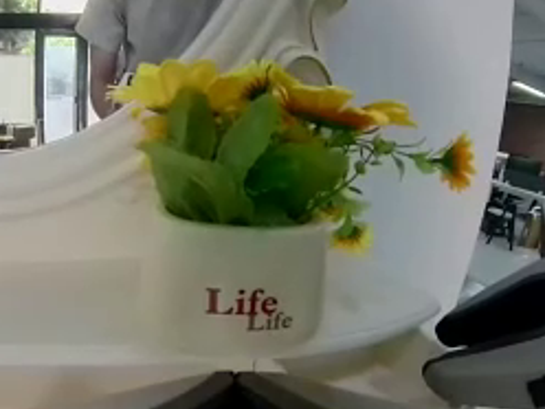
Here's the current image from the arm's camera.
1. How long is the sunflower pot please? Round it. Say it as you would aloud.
Eleven centimetres
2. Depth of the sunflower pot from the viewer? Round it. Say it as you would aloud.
Seventeen centimetres
